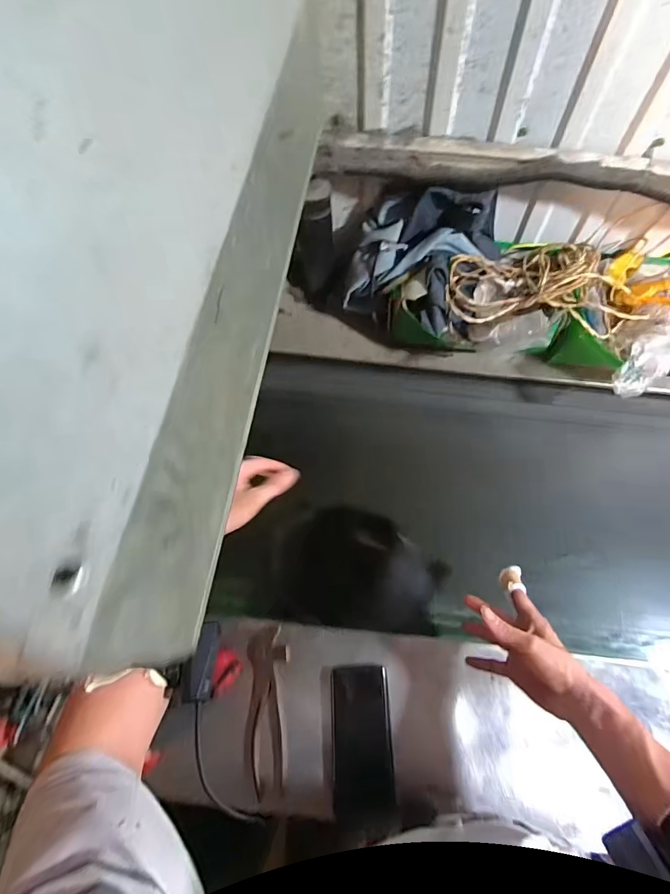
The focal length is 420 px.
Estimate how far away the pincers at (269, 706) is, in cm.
58.9
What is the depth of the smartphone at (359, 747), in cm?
57.4
